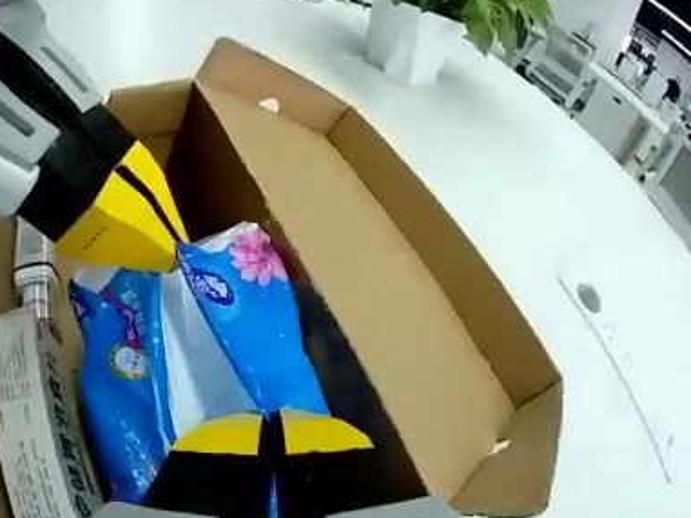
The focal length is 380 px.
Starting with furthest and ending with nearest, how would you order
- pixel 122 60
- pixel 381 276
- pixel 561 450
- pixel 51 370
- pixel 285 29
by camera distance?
pixel 285 29 → pixel 122 60 → pixel 561 450 → pixel 381 276 → pixel 51 370

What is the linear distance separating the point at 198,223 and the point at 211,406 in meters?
0.166

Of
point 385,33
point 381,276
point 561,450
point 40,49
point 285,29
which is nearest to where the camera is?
point 40,49

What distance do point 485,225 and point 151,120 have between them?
325 mm

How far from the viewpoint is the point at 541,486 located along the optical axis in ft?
0.363

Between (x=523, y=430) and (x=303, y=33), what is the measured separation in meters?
0.684

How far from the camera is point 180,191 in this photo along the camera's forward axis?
28.0 centimetres

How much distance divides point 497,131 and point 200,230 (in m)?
0.499

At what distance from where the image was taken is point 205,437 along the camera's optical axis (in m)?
0.085

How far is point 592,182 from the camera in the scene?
58.2 cm

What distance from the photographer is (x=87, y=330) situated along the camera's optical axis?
0.418 feet

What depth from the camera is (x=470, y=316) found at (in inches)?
10.59

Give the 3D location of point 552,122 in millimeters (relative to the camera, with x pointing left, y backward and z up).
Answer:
(-465, -711, 284)

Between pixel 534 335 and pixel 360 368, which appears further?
pixel 534 335

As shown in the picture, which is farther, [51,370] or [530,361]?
[530,361]

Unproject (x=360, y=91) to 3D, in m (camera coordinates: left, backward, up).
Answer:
(-0.027, -0.497, 0.231)

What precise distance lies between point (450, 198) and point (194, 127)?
0.865ft

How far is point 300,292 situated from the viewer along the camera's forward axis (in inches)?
6.50

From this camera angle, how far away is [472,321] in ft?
0.878

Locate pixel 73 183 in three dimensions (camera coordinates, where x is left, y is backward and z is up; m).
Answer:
(0.079, -0.091, 0.022)

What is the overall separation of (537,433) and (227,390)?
0.504ft

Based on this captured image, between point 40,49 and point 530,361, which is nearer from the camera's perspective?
point 40,49

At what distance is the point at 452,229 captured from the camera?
0.282 metres
